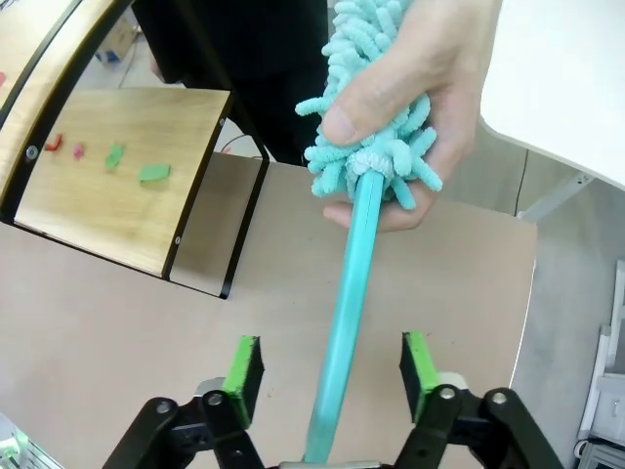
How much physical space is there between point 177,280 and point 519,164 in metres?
1.452

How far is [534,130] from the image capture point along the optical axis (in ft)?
1.517

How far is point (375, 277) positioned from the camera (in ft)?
1.430

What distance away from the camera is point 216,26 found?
460 millimetres

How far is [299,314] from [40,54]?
386 millimetres

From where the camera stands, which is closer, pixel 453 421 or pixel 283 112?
pixel 453 421

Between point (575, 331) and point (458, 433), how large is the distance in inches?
57.49

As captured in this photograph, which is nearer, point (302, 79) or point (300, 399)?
point (300, 399)

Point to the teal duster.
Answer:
[354,245]

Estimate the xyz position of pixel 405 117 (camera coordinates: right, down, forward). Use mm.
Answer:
(41, -54, 141)

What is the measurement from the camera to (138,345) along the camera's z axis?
45.4 centimetres

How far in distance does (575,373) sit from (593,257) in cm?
49.2

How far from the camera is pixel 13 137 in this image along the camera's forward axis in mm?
133

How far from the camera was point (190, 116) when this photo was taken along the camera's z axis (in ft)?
1.117

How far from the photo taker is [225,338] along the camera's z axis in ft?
1.450

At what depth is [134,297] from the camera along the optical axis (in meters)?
0.471

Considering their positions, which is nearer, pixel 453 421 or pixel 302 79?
pixel 453 421

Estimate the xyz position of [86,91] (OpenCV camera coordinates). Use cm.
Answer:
(-30.6, -20.7, 38.2)
